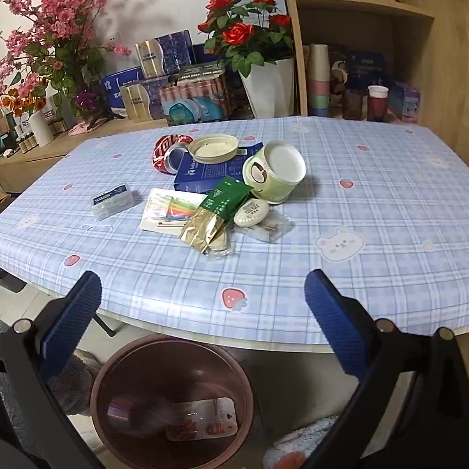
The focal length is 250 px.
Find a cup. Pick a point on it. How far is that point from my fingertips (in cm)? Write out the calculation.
Where the fingertips would meet: at (206, 272), depth: about 12.9 cm
Cup: at (278, 168), depth: about 34.3 cm
Ahead = object depth - fingertip depth = 34.3 - 12.9 = 21.4 cm
Right of the fingertips: about 10.2 cm
Down from the fingertips: about -8.5 cm
Straight-line distance = sqrt(ahead^2 + right^2 + down^2) = sqrt(21.4^2 + 10.2^2 + (-8.5)^2) = 25.2 cm
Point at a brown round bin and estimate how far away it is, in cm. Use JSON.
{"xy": [177, 370], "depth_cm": 46.4}
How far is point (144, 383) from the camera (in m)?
0.412
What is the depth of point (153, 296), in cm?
28.4
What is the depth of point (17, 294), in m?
0.945
